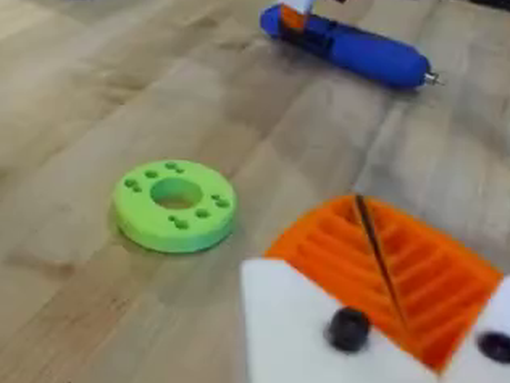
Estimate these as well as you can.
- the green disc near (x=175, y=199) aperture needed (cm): 8.6
